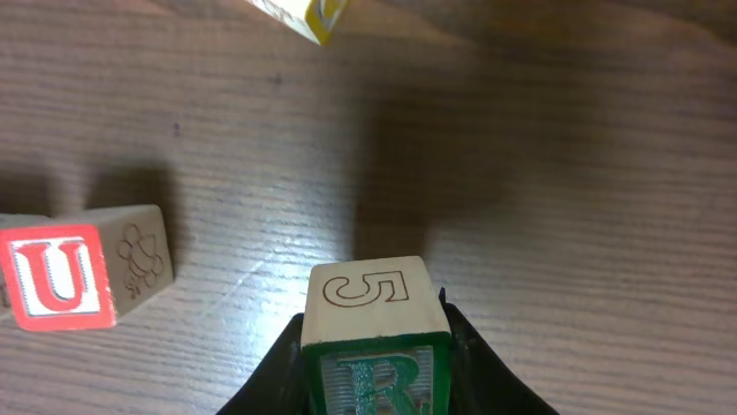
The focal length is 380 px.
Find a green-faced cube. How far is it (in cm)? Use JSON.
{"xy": [374, 327], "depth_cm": 7.7}
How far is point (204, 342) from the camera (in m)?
0.138
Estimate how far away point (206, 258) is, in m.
0.132
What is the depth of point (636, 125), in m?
0.116
